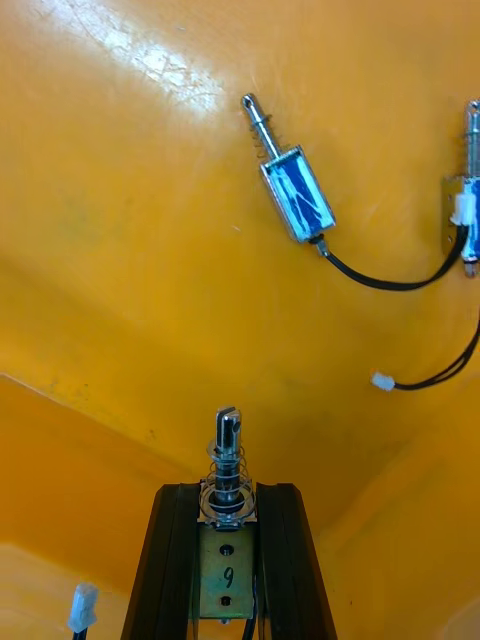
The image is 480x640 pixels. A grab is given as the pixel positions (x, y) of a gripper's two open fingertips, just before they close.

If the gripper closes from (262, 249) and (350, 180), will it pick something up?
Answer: Yes

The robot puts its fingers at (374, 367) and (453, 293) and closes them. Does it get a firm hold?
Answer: No

